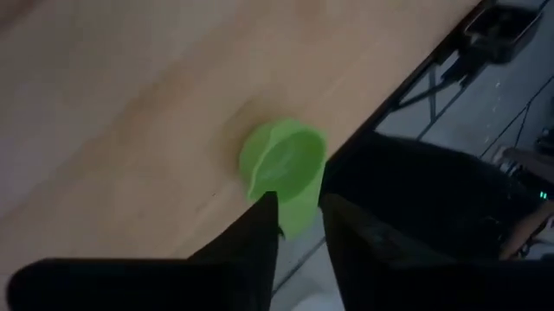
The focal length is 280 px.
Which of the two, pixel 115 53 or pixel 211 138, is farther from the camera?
pixel 211 138

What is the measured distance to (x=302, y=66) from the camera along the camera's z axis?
0.614 feet

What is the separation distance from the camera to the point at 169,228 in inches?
7.51

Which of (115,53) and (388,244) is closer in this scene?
(388,244)

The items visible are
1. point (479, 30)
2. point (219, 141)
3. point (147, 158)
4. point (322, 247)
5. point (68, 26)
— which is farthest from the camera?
point (322, 247)

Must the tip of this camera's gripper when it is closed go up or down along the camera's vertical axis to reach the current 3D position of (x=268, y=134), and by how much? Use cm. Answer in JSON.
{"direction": "up", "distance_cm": 3.4}

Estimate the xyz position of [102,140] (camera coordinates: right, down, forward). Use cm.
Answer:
(-8.8, -0.9, 13.8)

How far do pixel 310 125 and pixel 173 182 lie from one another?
0.359ft

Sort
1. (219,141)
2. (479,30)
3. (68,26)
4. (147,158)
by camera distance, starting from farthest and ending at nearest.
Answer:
1. (479,30)
2. (219,141)
3. (147,158)
4. (68,26)

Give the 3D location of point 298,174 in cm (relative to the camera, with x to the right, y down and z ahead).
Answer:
(1.6, 1.3, 22.6)

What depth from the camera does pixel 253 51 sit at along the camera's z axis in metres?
0.161

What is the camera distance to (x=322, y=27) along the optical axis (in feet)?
0.591

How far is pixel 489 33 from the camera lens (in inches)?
9.59

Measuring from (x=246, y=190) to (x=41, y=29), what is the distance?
0.147 metres

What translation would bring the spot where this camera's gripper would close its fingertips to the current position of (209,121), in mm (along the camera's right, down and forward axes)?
(-52, -41, 58)

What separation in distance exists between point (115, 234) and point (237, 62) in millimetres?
127

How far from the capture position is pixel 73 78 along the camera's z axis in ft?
0.391

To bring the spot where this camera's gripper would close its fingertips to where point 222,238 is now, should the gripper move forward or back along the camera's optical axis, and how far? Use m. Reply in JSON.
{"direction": "back", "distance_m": 0.044}

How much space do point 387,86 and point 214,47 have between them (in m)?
0.171

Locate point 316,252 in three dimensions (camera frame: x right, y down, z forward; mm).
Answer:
(45, 114, 336)

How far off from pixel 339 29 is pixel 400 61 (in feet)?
0.288

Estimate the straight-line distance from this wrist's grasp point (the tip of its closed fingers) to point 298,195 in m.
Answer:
0.118

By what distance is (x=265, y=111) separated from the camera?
0.188 meters

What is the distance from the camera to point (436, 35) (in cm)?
25.9

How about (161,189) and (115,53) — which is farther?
(161,189)

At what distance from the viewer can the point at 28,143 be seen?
0.121 m
